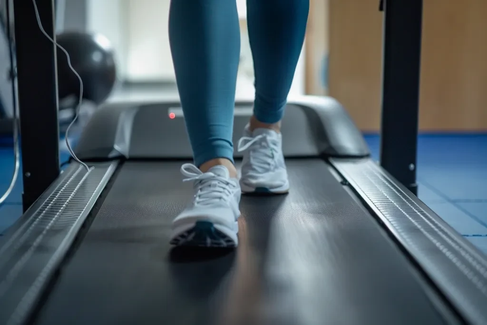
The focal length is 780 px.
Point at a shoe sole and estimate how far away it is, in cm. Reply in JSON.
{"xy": [205, 235], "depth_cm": 126.8}
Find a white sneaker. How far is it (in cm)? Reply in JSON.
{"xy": [209, 209], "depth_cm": 127.6}
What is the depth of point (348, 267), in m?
1.238
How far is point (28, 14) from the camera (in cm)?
181.2
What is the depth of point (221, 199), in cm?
132.2
